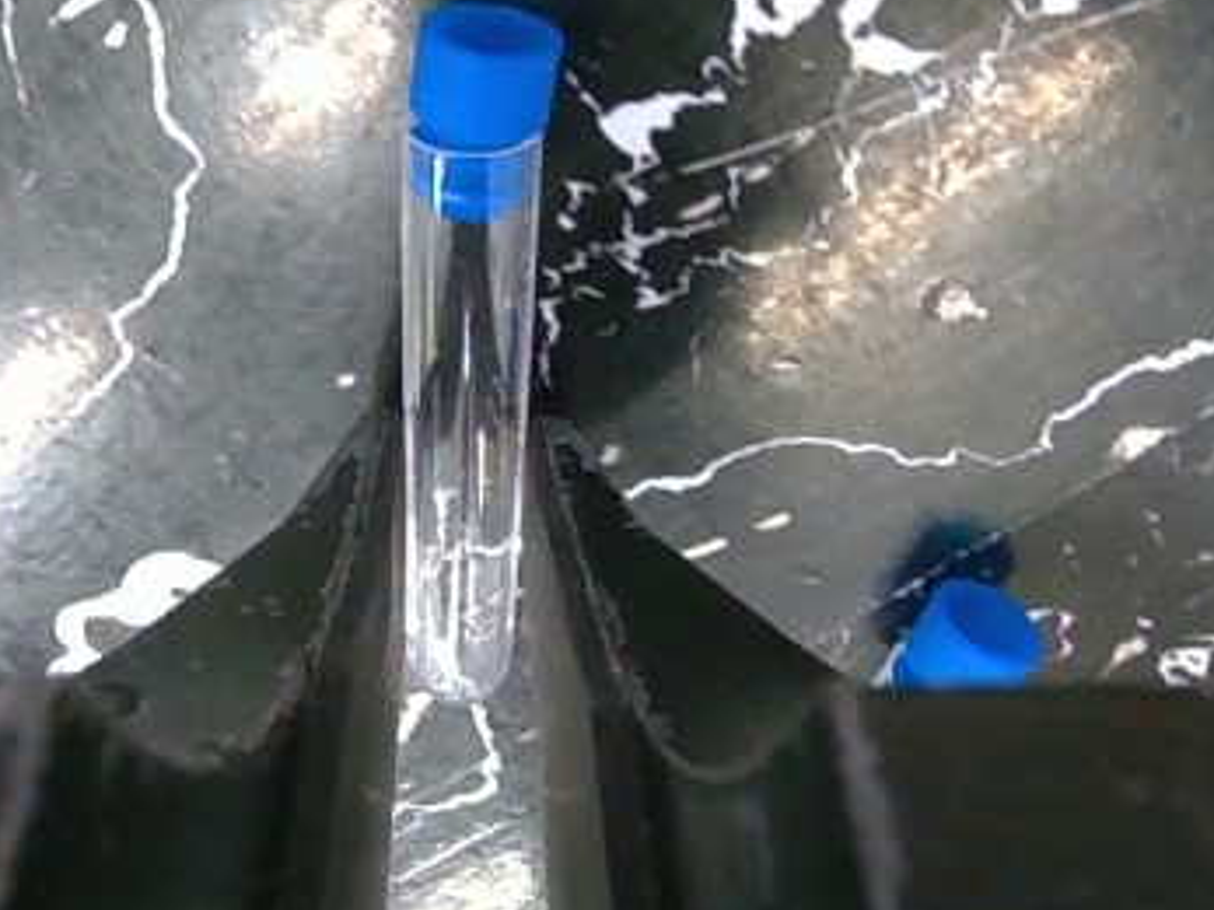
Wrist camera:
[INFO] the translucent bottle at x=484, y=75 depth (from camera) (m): 0.116
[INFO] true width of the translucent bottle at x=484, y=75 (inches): 0.5
